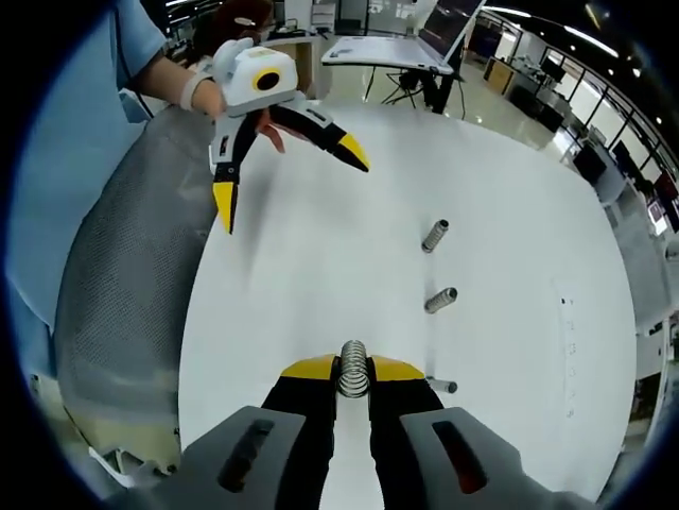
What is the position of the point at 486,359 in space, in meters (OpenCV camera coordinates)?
(0.170, 0.123, 0.220)

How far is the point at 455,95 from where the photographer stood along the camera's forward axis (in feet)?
7.55

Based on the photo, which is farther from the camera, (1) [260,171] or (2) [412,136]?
(2) [412,136]

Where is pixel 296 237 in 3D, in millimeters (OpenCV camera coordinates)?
(-66, -28, 279)

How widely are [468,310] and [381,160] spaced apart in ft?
0.88

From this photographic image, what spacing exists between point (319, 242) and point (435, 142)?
0.33 metres

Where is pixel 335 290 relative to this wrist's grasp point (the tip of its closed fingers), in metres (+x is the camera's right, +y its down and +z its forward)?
(-0.018, -0.027, 0.126)

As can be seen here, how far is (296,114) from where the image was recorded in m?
0.21

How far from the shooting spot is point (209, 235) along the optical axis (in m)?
0.28

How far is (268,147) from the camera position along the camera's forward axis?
360 millimetres

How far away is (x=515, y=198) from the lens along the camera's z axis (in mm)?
346

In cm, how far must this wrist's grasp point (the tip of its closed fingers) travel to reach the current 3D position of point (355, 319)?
11.4

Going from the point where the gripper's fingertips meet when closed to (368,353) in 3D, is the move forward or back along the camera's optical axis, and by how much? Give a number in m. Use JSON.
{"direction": "forward", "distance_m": 0.098}

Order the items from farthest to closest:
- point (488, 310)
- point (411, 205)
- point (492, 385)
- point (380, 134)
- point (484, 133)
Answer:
point (484, 133) > point (380, 134) > point (411, 205) > point (488, 310) > point (492, 385)

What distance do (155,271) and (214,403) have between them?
18.1 cm

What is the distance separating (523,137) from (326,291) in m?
3.43

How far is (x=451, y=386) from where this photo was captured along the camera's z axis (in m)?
0.16

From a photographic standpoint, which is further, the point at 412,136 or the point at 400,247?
the point at 412,136

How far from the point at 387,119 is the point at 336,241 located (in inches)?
13.13

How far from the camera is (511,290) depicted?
10.28 inches

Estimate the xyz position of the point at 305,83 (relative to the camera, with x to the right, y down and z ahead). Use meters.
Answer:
(-0.436, -1.770, 1.723)

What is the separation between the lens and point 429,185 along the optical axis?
334 millimetres

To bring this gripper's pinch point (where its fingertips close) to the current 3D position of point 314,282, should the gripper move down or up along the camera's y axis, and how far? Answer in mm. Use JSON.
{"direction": "up", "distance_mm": 36}

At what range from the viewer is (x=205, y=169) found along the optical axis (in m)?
0.28

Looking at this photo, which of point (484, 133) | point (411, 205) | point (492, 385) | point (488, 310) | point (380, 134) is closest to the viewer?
point (492, 385)

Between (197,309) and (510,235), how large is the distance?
1.559 ft

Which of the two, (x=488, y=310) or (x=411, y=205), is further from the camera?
(x=411, y=205)
